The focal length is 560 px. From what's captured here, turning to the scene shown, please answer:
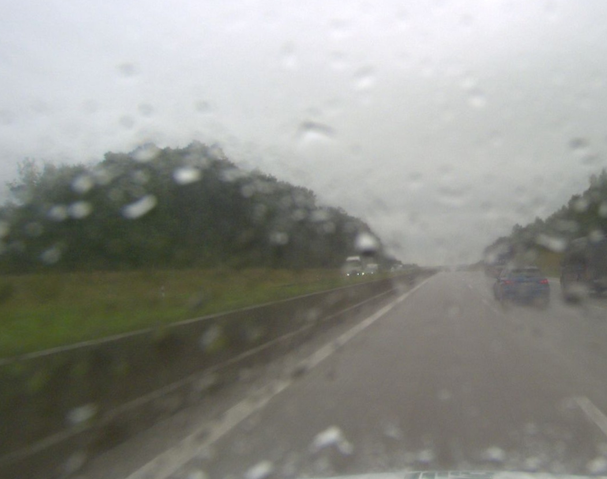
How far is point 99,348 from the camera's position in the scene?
5.53 m

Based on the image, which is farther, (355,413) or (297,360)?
(297,360)

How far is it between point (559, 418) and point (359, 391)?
8.37ft

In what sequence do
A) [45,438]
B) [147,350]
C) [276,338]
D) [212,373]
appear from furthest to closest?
[276,338] > [212,373] > [147,350] > [45,438]

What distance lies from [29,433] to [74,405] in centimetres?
44

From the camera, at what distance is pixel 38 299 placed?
132 ft

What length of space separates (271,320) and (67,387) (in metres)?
5.01

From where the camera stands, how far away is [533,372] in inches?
284

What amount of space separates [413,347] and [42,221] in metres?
60.3

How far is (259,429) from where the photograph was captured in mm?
5485

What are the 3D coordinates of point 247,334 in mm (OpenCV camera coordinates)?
(-724, 1410, 8807)

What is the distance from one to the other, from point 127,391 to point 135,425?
353 millimetres

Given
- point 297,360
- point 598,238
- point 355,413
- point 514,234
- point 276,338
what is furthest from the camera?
point 514,234

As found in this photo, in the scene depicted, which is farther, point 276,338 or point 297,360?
point 276,338

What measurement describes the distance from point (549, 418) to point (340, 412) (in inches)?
84.8

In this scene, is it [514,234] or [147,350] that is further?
[514,234]

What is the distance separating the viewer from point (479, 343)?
33.2ft

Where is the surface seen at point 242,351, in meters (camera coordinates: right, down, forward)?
(-0.77, 1.60, 8.43)

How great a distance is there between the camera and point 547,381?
657cm

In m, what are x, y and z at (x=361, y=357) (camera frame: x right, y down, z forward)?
(0.99, 1.89, 9.01)

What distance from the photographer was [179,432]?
18.5 ft

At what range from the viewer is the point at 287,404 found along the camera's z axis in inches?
250

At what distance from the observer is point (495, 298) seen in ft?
56.6
